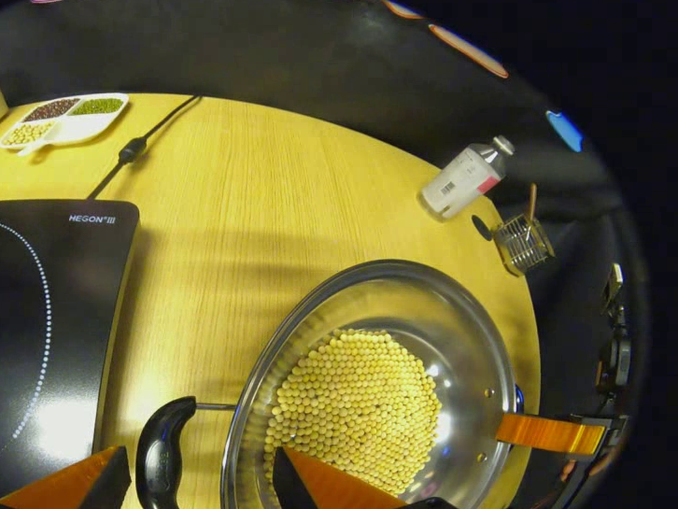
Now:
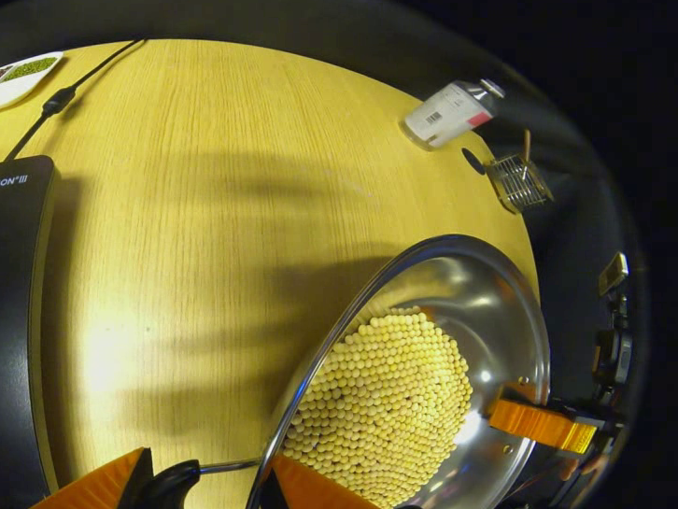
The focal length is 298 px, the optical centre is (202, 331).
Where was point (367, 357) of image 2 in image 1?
[338, 366]
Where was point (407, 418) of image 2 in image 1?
[378, 424]
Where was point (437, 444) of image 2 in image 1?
[410, 453]
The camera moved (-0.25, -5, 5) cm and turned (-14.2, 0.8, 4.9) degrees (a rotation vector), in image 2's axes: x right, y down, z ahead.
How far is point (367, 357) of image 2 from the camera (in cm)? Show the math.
In image 1: (338, 366)
Lens distortion: too large to triangulate
Depth ~ 16.9 cm
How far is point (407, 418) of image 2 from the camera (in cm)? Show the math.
In image 1: (378, 424)
Lens distortion: too large to triangulate
Depth ~ 16.9 cm
